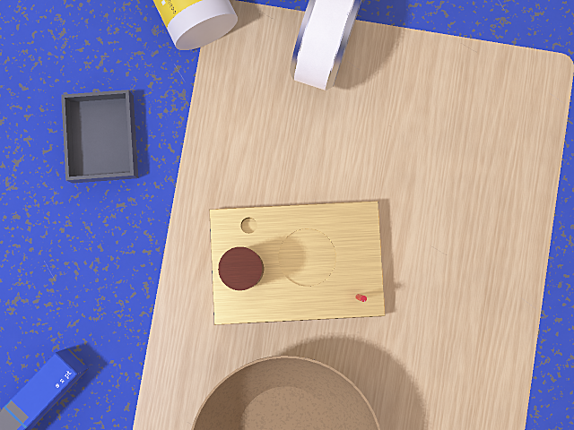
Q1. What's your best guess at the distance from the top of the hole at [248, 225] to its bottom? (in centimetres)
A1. 1

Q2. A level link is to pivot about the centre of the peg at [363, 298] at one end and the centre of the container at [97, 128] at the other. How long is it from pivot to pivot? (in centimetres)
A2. 24

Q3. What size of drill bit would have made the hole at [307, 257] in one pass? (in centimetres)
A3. 5

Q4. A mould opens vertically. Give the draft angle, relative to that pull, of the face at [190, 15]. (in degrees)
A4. 75

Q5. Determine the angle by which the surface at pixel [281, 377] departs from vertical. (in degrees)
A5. 38

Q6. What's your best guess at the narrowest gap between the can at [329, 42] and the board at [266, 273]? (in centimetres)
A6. 9

